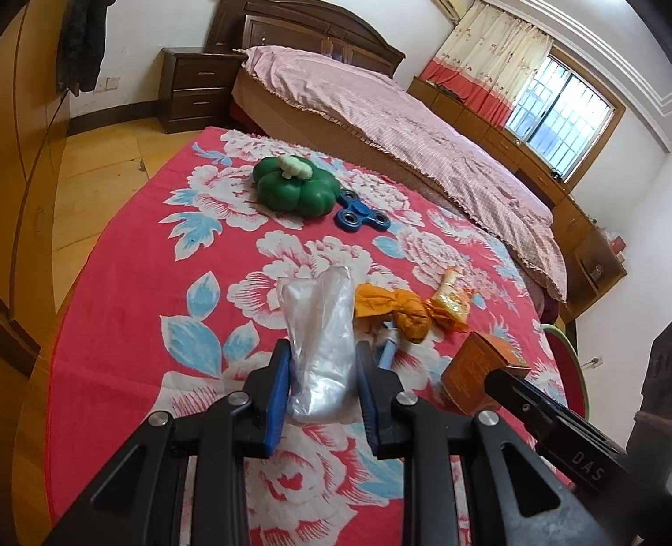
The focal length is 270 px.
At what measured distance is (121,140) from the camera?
102.7 cm

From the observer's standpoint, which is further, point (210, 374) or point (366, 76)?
point (366, 76)

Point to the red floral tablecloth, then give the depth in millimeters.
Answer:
(123, 339), 124 millimeters

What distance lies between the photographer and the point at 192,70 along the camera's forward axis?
1003 mm

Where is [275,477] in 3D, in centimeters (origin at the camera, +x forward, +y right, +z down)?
(11.5, -3.2, 11.2)

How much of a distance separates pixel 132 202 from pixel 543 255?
1000mm

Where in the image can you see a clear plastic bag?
[319,339]

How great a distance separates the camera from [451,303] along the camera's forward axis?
0.236 metres

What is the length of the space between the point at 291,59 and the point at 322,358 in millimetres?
1738

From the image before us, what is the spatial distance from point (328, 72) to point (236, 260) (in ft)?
5.428

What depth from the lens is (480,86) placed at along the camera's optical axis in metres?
2.328

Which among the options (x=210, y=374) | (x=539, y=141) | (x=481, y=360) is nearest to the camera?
(x=210, y=374)

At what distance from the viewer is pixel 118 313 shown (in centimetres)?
13.2

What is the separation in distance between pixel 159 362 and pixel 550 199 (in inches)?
130.01

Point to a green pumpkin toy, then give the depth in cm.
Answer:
[295, 187], 24.6 cm

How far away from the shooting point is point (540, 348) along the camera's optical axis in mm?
302

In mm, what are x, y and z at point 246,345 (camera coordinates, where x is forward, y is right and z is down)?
(160, -56, 46)

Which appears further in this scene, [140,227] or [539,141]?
[539,141]

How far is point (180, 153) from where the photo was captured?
0.260 m

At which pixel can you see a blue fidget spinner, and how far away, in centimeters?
(359, 216), 29.2 centimeters

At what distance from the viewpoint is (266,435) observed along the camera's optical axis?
65 millimetres
